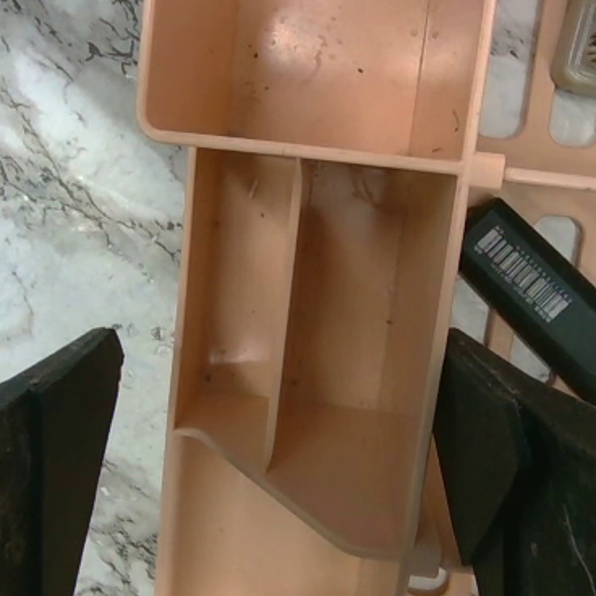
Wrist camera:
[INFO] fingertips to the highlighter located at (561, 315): 10cm
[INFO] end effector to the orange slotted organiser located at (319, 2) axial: 11cm
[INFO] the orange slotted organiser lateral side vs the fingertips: Right
